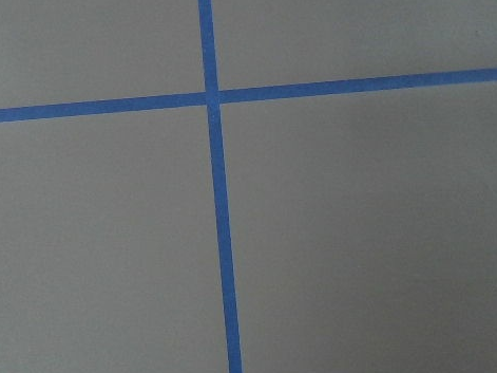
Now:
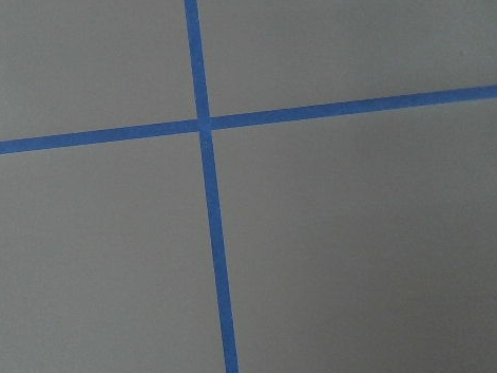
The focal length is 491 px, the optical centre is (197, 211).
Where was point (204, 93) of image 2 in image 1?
[213, 65]
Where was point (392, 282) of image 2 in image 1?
[398, 265]
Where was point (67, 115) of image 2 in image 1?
[70, 84]
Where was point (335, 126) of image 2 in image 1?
[346, 103]
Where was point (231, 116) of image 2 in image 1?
[240, 90]
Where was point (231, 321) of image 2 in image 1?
[234, 301]
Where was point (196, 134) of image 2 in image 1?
[204, 107]
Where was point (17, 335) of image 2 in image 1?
[13, 309]
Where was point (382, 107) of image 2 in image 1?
[395, 85]
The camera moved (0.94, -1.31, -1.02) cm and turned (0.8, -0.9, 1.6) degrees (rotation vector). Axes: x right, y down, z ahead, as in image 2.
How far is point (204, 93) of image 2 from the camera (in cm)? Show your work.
In image 1: (213, 65)
Lens distortion: small
With the camera's turn undone = (213, 65) rotated by (-0.8, 0.9, -1.6) degrees = (217, 72)
Disparity in y = 72 - 93 = -21 px
Pixels from centre = 72 - 211 = -139 px
Depth = (focal length * move down - pixels from centre * move ahead) / disparity = (491 * (-1.31) - (-139) * (-1.02)) / (-21) = (-643.21 - 141.78) / (-21) = -784.99 / (-21) = 37.4 cm
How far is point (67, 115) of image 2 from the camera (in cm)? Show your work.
In image 1: (70, 84)
Lens distortion: small
With the camera's turn undone = (70, 84) rotated by (-0.8, 0.9, -1.6) degrees = (75, 95)
Disparity in y = 95 - 115 = -20 px
Pixels from centre = 95 - 211 = -116 px
Depth = (focal length * move down - pixels from centre * move ahead) / disparity = (491 * (-1.31) - (-116) * (-1.02)) / (-20) = (-643.21 - 118.32) / (-20) = -761.53 / (-20) = 38.1 cm
